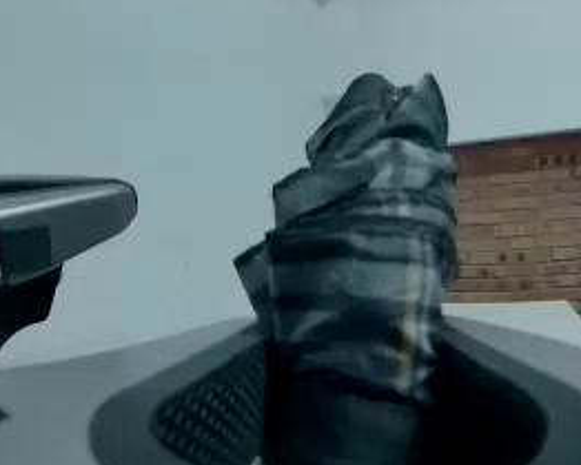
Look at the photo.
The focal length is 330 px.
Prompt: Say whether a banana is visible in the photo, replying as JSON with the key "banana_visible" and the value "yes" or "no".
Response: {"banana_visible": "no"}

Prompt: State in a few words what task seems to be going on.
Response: Handling a folded umbrella

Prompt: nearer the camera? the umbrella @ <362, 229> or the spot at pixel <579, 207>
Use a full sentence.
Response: Of the umbrella @ <362, 229> and the spot at pixel <579, 207>, the camera is closer to the umbrella @ <362, 229>.

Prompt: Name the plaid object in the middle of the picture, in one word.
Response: Umbrella

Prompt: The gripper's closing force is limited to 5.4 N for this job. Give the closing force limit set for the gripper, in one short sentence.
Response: The gripper's closing force limit is 5.4 N.

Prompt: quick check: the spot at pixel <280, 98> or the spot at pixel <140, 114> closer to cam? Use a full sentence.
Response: Out of the spot at pixel <280, 98> and the spot at pixel <140, 114>, closest to the camera is the spot at pixel <140, 114>.

